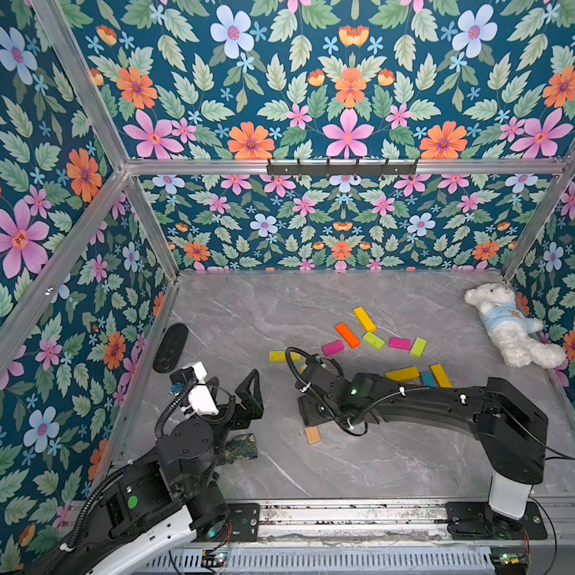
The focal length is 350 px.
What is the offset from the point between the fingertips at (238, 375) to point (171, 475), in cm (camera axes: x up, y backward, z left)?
-9.5, 19.9, 4.3
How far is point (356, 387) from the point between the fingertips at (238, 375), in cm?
22.8
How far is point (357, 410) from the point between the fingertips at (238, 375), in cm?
24.0
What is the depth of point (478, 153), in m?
0.938
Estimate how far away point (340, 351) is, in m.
1.028
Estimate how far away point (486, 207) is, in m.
1.068
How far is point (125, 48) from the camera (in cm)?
75.2
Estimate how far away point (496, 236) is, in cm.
116.2
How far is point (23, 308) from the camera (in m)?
0.626
